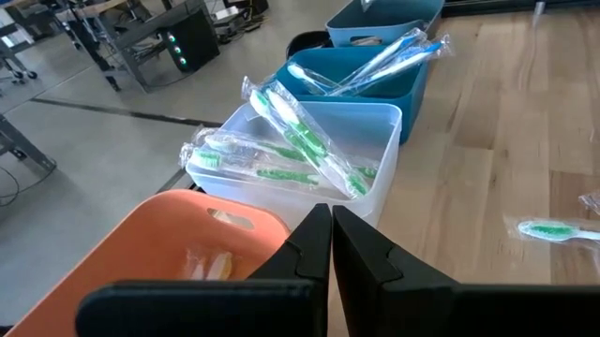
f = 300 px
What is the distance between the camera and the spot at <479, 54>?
About 44.6cm.
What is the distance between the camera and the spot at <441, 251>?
About 24.0cm.
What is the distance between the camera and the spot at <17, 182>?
About 252.3cm.
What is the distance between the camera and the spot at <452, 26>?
About 53.9cm.
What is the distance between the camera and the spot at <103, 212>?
About 193.3cm.
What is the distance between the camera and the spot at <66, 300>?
About 20.4cm.
